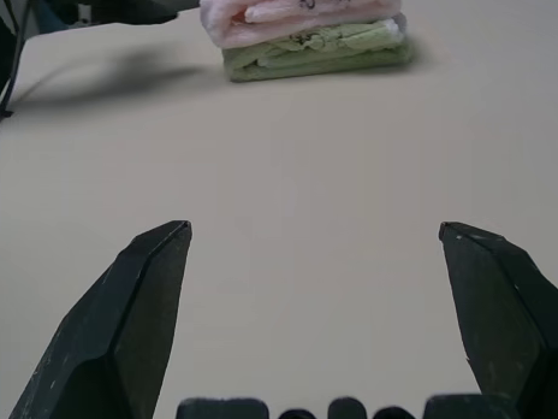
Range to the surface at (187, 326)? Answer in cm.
~21.3cm.

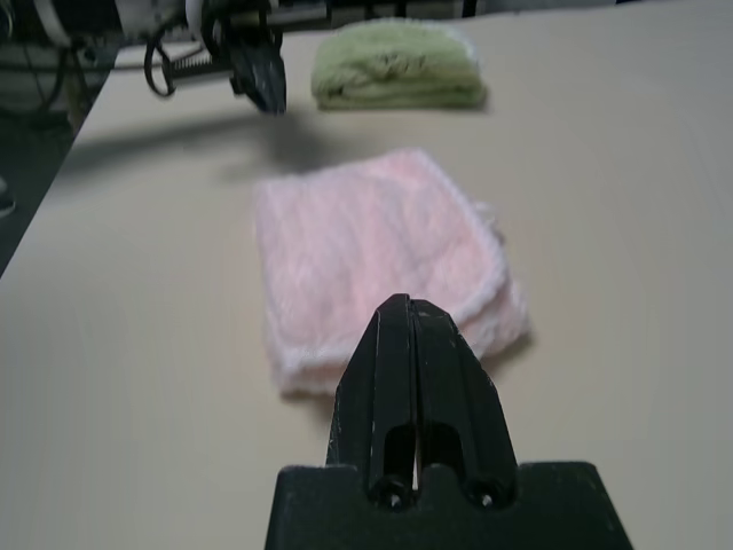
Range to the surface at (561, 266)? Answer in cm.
~26.5cm.

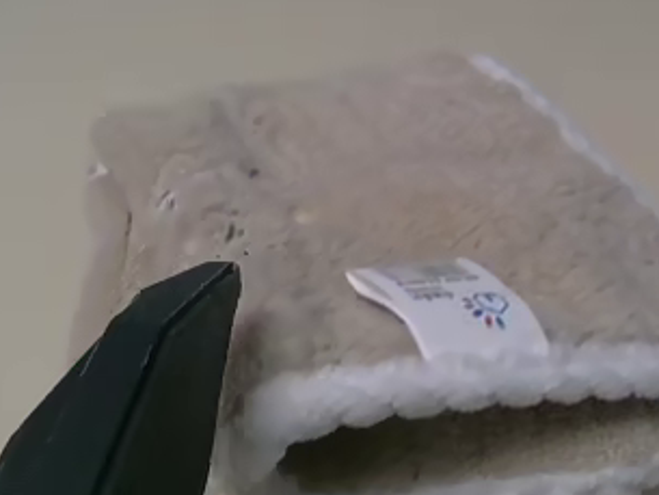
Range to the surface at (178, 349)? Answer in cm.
~10.7cm.

